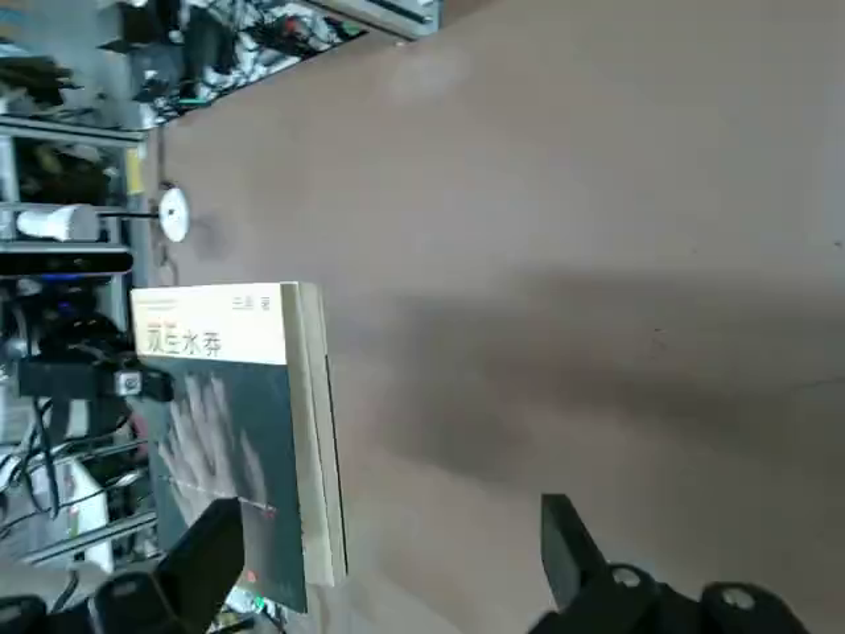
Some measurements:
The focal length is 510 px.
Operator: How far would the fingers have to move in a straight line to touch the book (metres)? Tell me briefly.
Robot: Roughly 0.234 m.
